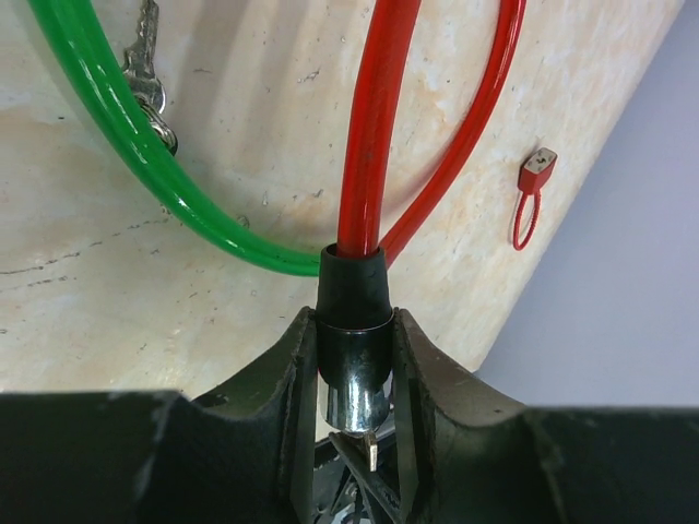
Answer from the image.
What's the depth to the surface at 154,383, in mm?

180 mm

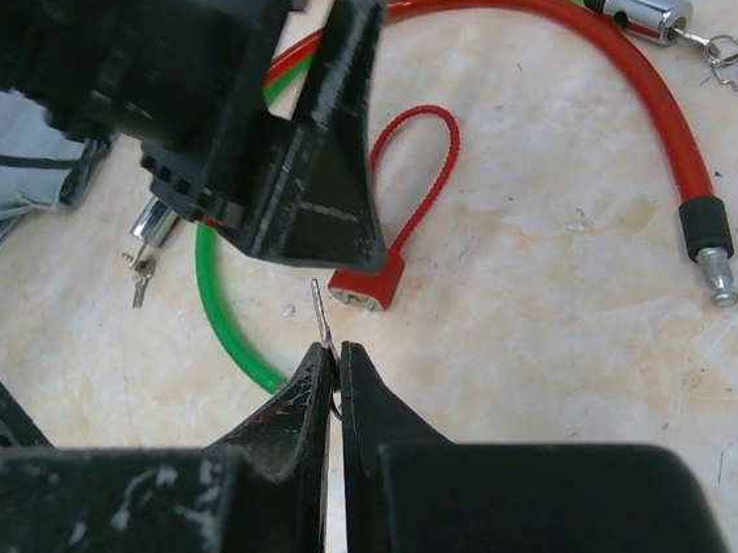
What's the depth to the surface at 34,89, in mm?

152 mm

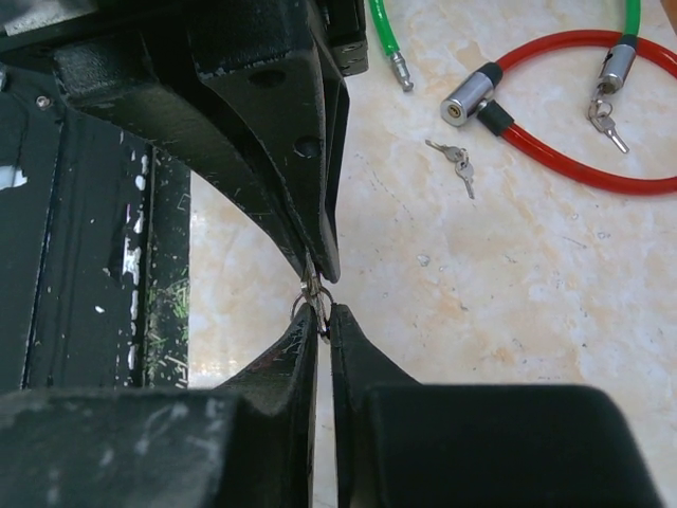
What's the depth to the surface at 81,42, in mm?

76 mm

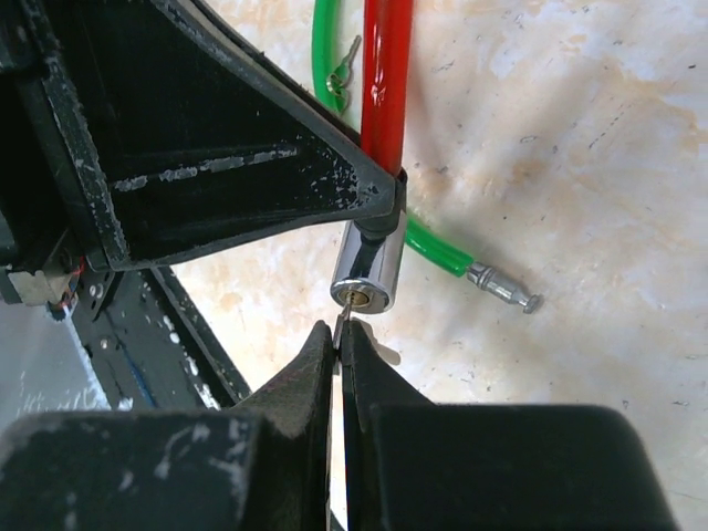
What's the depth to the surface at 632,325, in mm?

168 mm

